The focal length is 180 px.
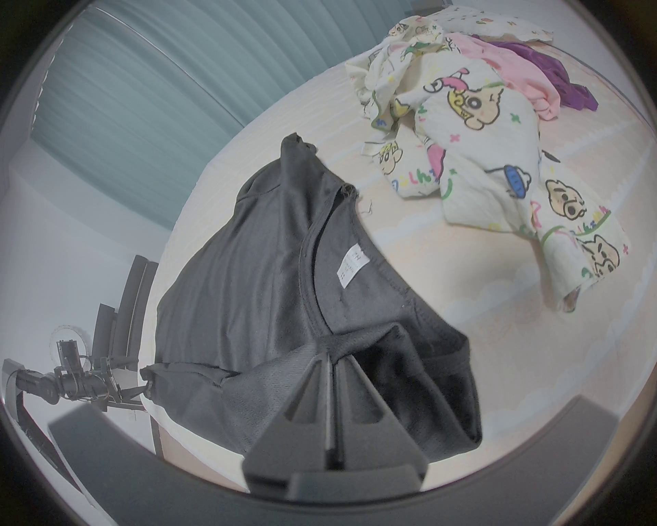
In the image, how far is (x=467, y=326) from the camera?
0.300ft

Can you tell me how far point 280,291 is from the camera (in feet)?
0.49

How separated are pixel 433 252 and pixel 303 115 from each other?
495 millimetres

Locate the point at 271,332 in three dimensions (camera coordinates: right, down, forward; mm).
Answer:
(-48, 58, 141)

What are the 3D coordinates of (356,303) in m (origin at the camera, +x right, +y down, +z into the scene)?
(0.021, 0.030, 0.131)

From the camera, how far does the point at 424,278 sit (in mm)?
117

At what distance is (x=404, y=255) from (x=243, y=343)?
0.18 m

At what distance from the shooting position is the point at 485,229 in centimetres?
10.4

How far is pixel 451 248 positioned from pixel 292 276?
5.22 inches

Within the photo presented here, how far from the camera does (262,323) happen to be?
6.54 inches

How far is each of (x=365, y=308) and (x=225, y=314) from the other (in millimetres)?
175

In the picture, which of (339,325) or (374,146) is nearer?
(339,325)

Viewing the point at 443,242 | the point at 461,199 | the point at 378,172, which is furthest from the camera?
the point at 378,172

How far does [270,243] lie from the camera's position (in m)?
0.21

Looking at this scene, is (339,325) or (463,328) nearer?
(463,328)

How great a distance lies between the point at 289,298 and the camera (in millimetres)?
150

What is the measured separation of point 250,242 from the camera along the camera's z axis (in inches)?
9.15

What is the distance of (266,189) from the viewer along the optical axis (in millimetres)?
259

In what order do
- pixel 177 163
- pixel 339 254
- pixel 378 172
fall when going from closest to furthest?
pixel 339 254
pixel 378 172
pixel 177 163

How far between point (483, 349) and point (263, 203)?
29.7cm

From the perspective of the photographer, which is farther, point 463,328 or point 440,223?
point 440,223

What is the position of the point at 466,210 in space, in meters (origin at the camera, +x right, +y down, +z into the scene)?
(0.093, -0.035, 0.098)

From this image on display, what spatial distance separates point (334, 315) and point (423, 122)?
0.553 feet
